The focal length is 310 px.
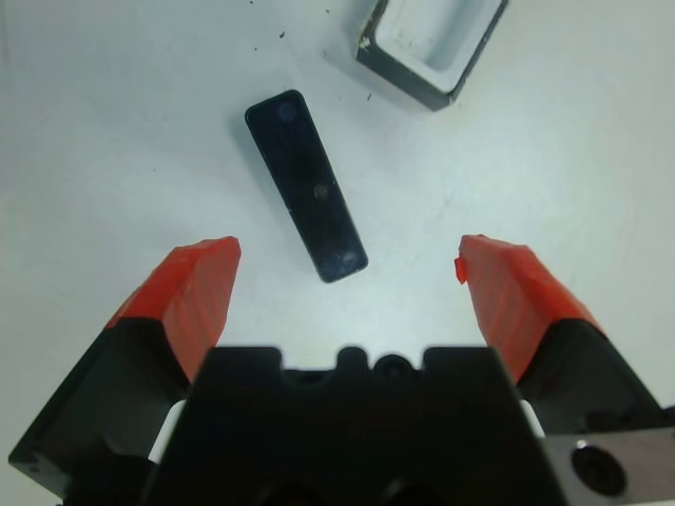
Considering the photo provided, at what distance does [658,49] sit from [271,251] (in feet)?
0.799

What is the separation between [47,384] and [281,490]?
217 mm

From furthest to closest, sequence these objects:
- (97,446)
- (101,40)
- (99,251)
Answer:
1. (99,251)
2. (101,40)
3. (97,446)

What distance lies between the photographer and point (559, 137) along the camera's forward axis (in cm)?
17.5

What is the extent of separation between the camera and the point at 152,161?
0.497ft

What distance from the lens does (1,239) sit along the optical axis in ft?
0.499

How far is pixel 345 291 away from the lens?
0.187 meters

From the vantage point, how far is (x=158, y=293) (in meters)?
0.079

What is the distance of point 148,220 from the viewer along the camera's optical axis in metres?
0.159

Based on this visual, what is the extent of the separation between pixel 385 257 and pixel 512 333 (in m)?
0.102

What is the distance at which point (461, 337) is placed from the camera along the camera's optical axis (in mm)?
209

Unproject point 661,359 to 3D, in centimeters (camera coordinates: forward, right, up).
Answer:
(24.2, 24.8, -6.9)

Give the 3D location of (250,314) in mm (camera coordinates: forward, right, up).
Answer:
(183, -57, -24)

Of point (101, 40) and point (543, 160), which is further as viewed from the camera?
point (543, 160)

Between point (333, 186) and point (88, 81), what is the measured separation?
119 millimetres

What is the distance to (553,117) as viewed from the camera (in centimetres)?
17.1

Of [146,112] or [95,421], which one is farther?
[146,112]

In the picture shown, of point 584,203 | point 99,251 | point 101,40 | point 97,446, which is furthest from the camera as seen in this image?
point 584,203

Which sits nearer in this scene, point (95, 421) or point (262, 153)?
point (95, 421)

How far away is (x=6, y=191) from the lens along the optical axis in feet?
0.479

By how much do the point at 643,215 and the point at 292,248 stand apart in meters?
0.222

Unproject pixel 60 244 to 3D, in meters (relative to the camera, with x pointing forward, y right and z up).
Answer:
(0.157, -0.145, 0.015)

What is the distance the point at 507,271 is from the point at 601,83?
158 mm
